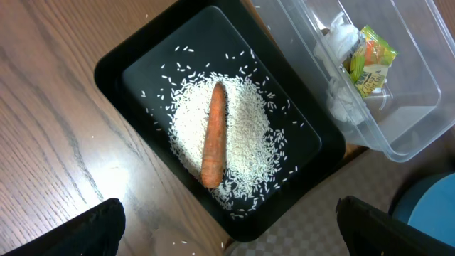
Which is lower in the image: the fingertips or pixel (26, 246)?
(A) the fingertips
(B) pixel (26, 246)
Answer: (B) pixel (26, 246)
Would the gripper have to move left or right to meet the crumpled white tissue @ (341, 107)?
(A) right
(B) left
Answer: (A) right
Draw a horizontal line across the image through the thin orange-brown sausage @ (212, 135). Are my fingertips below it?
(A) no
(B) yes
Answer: (B) yes
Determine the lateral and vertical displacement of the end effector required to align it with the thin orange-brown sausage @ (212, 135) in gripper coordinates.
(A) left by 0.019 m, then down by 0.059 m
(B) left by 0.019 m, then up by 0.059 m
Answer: (A) left by 0.019 m, then down by 0.059 m
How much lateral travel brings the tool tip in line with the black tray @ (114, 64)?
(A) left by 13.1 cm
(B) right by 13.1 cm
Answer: (A) left by 13.1 cm
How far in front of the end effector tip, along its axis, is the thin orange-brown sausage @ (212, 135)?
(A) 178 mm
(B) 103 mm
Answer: (A) 178 mm
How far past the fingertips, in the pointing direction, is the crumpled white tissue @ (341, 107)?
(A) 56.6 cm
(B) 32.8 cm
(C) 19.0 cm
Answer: (C) 19.0 cm
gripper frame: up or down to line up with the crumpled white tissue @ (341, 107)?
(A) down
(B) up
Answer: (A) down
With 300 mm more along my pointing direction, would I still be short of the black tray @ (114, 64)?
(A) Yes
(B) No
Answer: (B) No
